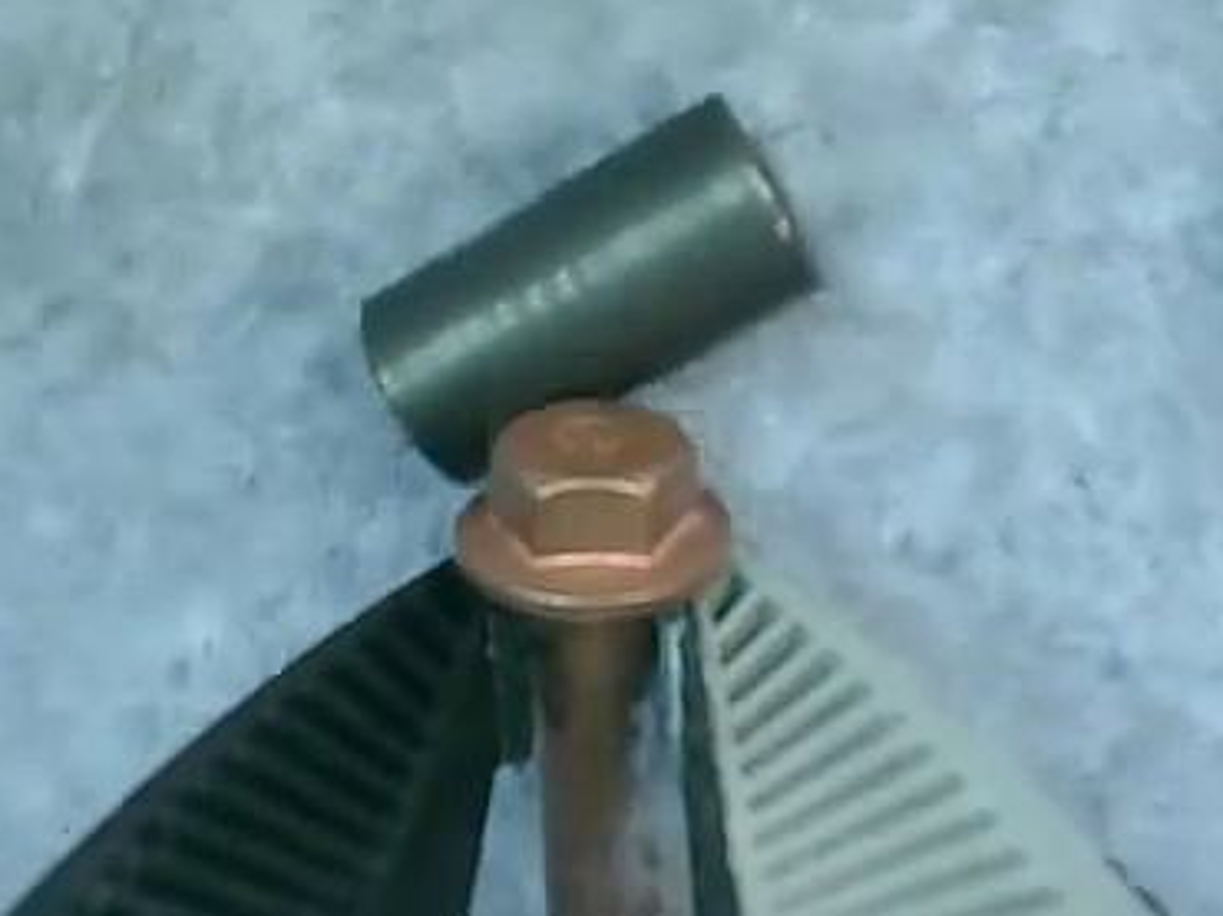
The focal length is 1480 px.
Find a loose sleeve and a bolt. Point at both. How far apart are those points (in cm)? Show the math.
Loose sleeve: at (583, 289), depth ≈ 11.6 cm
Bolt: at (593, 805), depth ≈ 11.9 cm
Offset in the image plane ≈ 4.1 cm
Depth offset = 11.9 - 11.6 = 0.3 cm
Straight-line distance = √(offset in the image plane² + depth offset²) = √(4.1² + 0.3²) = 4.1 cm
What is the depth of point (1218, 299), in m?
0.13
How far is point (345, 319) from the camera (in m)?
0.13
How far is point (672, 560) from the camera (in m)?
0.11
